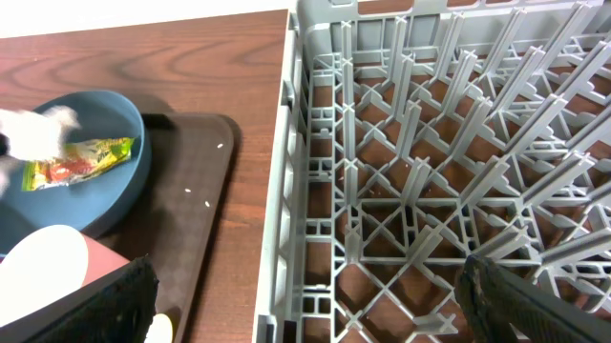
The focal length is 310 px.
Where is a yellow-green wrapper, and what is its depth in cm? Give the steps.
Location: (94, 155)
Edges: (23, 176), (130, 148)
Size in pixels = √((130 − 23)² + (176 − 148)²) = 111 px
Actual size ≈ 12.2 cm
Depth = focal length × actual size ÷ size in pixels = 310 × 12.2 ÷ 111 = 34.1 cm
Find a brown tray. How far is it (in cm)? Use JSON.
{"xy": [164, 229], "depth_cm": 32.8}
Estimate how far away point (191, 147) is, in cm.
37.3
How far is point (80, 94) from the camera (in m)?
0.37
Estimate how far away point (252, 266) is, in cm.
29.9
